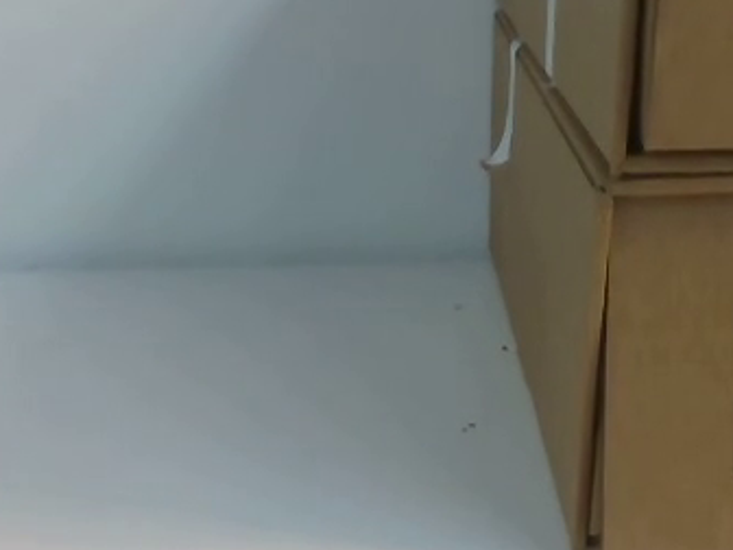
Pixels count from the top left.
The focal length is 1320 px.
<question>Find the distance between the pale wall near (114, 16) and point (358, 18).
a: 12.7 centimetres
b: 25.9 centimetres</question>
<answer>a</answer>
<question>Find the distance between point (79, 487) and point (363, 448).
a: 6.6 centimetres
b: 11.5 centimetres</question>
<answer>b</answer>
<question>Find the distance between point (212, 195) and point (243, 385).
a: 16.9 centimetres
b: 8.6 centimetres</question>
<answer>a</answer>
